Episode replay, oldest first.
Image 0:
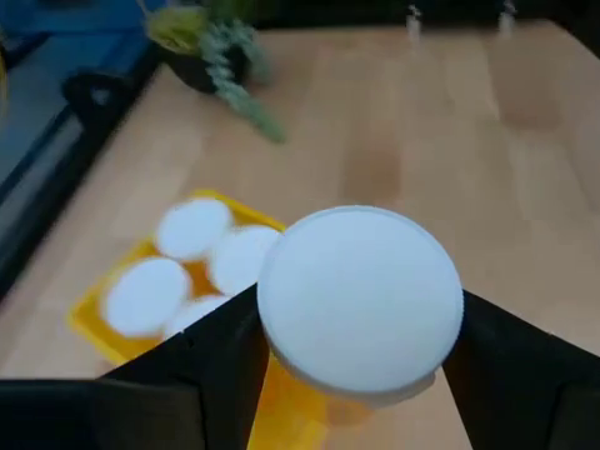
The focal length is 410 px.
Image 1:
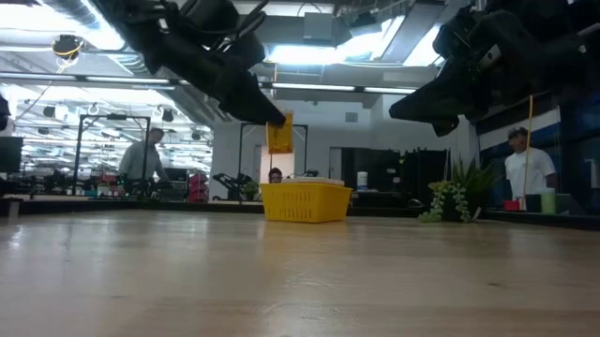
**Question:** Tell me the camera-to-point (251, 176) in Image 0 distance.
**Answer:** 35.0 centimeters

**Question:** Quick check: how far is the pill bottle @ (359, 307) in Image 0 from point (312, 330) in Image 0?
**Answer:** 1.1 centimeters

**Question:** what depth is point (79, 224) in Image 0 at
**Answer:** 34.5 centimeters

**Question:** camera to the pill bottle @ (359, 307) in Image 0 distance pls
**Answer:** 8.3 centimeters

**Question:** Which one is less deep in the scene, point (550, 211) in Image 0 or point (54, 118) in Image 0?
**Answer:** point (550, 211) in Image 0

